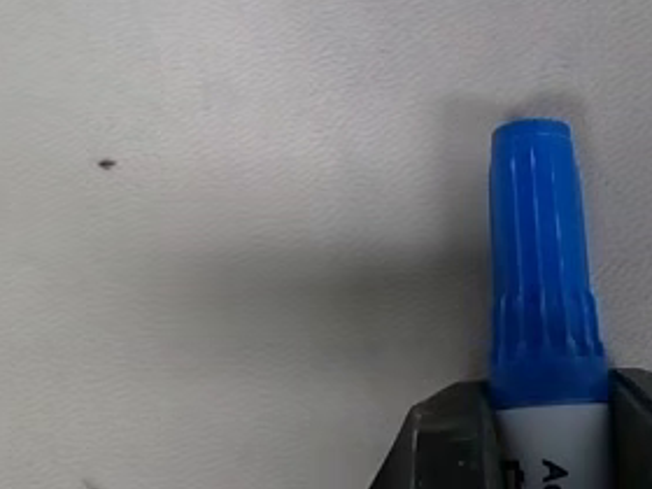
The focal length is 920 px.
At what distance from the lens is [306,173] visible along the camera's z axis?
0.117 metres

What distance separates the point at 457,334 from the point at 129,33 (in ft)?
0.194

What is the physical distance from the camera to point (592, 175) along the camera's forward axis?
0.107 meters

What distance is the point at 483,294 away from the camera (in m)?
0.109

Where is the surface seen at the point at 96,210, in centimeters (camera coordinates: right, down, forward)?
(-2.9, -0.4, 12.5)

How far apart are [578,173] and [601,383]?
1.07 inches

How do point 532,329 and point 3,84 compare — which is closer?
point 532,329

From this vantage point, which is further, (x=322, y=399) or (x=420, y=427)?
(x=322, y=399)

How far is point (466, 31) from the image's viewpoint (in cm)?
11.5

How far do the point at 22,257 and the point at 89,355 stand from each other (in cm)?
1.7

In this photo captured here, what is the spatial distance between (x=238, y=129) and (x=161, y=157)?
11 mm

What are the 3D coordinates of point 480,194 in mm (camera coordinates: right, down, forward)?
(19, -6, 110)

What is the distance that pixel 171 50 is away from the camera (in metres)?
0.125

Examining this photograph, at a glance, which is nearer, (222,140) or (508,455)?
(508,455)

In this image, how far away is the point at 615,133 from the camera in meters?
0.107

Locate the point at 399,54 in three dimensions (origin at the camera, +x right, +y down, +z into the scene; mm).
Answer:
(9, -24, 117)

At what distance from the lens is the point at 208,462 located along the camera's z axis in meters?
0.115

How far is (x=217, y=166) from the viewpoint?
0.395 feet

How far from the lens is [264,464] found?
0.369 ft

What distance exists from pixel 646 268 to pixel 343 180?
0.125 ft

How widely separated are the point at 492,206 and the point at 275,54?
35mm
